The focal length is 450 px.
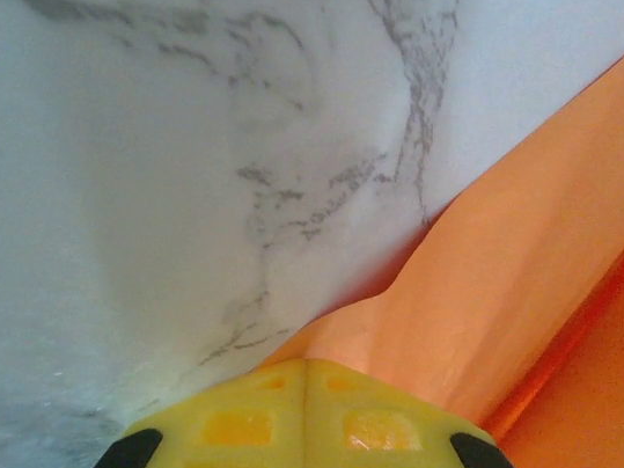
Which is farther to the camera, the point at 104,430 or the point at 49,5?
the point at 104,430

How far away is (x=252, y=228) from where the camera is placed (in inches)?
2.41

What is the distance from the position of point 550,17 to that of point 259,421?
88mm

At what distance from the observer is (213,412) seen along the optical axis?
0.069 m

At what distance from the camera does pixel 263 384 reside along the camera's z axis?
0.255 ft

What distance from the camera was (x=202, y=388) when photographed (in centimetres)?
7.2

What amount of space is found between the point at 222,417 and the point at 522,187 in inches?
3.56

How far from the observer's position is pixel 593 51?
0.106m

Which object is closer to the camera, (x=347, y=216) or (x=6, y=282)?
(x=6, y=282)

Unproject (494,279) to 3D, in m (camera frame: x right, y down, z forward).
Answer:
(0.053, 0.013, 0.133)

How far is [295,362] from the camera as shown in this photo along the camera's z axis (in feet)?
0.286

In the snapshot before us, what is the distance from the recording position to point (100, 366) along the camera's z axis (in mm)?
55

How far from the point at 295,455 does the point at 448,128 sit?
2.33 inches

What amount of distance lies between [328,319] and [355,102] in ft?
0.142

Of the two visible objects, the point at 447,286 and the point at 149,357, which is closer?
the point at 149,357

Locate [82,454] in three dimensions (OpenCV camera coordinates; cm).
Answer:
(-3.2, 3.1, 6.1)

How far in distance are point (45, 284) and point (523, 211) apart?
0.374 feet

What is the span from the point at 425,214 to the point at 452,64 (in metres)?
0.031

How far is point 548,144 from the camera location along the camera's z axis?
113mm

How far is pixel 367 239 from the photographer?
0.270 feet

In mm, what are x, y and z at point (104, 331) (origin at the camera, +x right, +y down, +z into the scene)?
(-25, 12, 53)

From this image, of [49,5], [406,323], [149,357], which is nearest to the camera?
[49,5]

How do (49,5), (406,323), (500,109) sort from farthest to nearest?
(406,323)
(500,109)
(49,5)
